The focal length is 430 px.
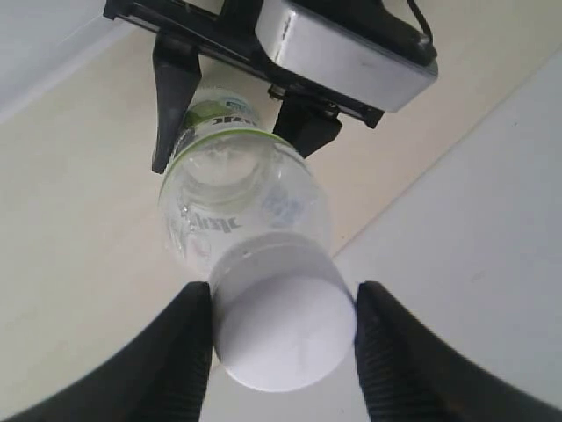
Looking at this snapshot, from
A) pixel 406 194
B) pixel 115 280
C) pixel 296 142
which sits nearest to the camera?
pixel 296 142

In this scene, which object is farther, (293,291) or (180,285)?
(180,285)

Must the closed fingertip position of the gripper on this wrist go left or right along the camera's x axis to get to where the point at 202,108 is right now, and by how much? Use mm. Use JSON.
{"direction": "left", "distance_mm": 44}

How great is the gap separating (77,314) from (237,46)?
9.62 inches

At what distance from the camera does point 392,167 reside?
1.469 ft

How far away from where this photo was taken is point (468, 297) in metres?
0.366

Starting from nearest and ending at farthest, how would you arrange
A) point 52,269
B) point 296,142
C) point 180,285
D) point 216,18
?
1. point 216,18
2. point 296,142
3. point 52,269
4. point 180,285

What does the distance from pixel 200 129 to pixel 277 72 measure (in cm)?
4.8

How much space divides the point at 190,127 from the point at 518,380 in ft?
0.939

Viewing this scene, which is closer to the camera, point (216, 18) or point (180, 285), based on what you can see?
point (216, 18)

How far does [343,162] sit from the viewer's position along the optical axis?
409mm

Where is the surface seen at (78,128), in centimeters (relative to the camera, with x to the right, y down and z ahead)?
(-12.6, -4.1, 27.4)

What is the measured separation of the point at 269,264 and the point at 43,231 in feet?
0.781

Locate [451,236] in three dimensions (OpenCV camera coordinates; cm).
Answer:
(16.2, 4.1, 41.0)

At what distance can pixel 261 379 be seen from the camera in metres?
0.073

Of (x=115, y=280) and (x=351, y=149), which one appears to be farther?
(x=351, y=149)

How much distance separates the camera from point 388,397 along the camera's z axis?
6.7 centimetres

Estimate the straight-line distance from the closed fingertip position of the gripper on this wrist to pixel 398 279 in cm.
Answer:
31.2

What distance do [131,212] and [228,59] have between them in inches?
5.96

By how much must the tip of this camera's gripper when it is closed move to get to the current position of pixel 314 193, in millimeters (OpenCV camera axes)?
(12, -34, 50)

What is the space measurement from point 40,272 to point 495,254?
0.361 m

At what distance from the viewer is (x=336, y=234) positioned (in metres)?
0.450

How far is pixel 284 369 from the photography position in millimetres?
105

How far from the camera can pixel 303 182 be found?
6.63 inches

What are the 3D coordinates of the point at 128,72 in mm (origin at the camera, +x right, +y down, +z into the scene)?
(-95, -76, 274)

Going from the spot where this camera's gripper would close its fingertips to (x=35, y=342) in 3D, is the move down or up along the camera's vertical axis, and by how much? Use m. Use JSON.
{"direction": "down", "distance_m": 0.077}

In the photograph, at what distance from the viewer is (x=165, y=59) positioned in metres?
0.209
